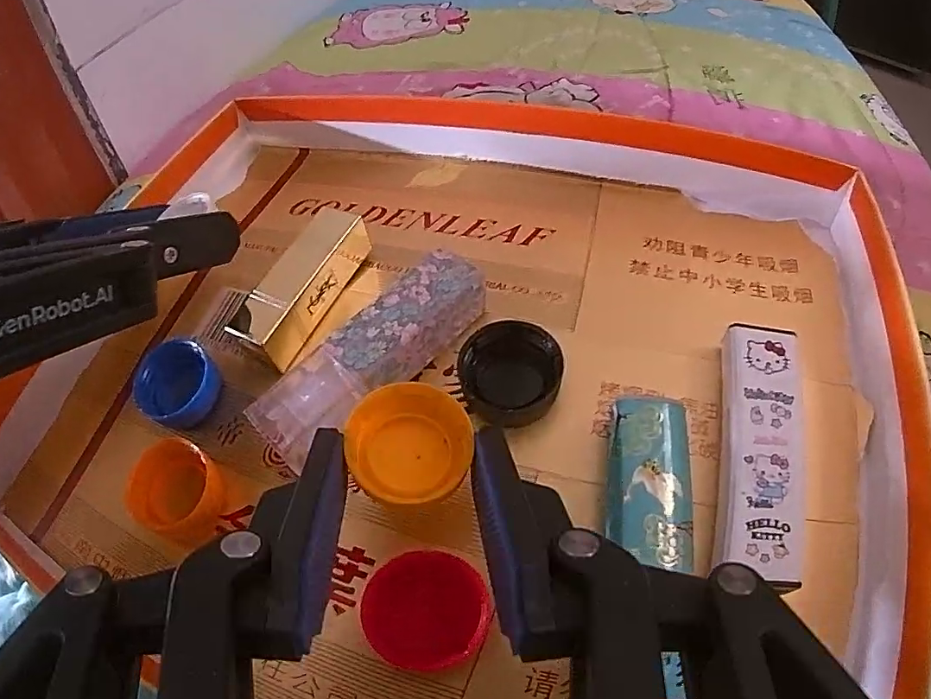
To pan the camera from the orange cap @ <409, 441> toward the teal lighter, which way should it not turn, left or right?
left
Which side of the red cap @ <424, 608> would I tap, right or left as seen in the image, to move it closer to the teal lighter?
left
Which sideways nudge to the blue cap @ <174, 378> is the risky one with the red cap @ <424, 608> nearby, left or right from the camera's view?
right
